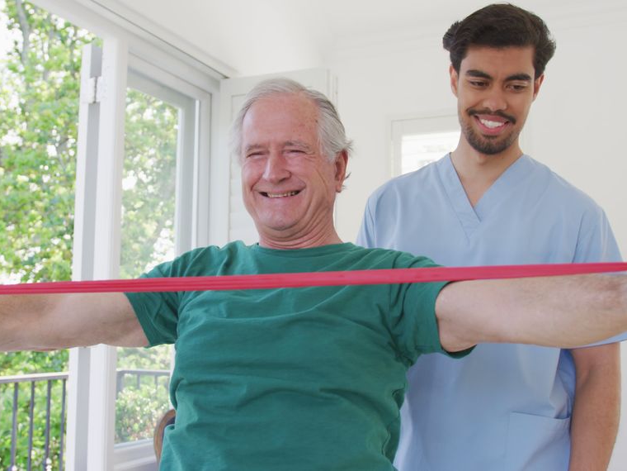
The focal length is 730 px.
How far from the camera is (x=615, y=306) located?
0.80 metres

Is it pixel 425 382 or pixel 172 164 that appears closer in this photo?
pixel 425 382

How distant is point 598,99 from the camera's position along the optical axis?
4.10 metres

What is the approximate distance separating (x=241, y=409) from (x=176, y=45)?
2334 mm

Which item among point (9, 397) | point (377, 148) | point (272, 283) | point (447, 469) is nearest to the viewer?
point (272, 283)

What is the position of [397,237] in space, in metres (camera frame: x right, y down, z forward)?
(0.18, 0.00, 1.58)

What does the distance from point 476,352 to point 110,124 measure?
1884 mm

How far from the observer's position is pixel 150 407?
10.6 ft

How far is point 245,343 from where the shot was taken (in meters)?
1.14

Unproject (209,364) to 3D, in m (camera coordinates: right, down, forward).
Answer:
(-0.16, 0.20, 1.15)

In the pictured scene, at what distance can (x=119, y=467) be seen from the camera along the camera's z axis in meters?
2.91

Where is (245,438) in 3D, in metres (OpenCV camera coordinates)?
(-0.10, 0.30, 1.08)

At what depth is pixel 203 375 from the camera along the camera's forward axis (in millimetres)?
1150

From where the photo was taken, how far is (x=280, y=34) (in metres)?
4.10

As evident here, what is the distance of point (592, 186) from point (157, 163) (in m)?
2.39

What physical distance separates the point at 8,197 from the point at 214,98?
544cm

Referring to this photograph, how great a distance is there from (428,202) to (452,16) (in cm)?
312

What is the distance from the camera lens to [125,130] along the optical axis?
2987 millimetres

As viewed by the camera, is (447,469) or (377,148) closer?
(447,469)

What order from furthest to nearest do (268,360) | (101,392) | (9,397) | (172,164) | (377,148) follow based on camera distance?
(9,397) > (377,148) > (172,164) > (101,392) > (268,360)

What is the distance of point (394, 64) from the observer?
4565 millimetres

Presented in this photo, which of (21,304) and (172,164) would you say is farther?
(172,164)

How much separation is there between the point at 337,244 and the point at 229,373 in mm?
337
